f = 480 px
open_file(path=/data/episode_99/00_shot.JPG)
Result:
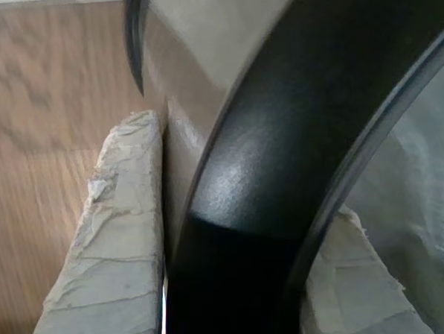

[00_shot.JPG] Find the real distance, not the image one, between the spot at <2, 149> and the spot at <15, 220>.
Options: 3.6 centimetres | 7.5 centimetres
7.5 centimetres
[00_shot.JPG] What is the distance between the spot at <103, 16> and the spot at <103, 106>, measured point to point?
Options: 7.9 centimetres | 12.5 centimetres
7.9 centimetres
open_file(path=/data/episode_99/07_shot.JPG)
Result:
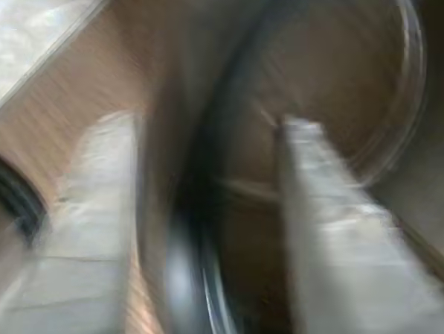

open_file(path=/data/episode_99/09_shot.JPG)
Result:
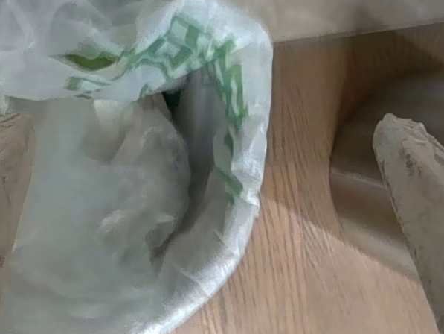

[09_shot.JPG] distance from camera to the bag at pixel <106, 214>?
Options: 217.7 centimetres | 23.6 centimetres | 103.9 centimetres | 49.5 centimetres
23.6 centimetres
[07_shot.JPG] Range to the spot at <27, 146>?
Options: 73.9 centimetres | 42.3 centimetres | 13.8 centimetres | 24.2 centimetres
42.3 centimetres
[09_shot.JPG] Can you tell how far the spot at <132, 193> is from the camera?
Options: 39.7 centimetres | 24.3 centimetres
24.3 centimetres
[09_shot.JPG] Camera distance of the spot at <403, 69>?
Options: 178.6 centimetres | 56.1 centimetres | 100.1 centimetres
56.1 centimetres
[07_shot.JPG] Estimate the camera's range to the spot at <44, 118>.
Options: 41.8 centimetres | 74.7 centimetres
41.8 centimetres
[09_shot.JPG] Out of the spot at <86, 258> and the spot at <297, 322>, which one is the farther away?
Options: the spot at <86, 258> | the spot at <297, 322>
the spot at <297, 322>
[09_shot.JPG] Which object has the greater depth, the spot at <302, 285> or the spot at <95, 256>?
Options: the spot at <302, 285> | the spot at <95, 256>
the spot at <302, 285>
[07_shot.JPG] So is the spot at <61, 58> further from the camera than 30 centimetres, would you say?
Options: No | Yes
Yes
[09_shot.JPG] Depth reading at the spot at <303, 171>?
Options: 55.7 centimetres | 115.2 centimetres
55.7 centimetres
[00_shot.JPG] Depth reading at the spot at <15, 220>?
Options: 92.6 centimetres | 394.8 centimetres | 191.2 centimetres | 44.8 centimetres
44.8 centimetres
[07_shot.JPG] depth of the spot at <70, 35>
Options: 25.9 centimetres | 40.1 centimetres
40.1 centimetres
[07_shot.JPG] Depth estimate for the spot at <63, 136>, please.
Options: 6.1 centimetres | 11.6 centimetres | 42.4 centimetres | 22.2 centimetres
42.4 centimetres
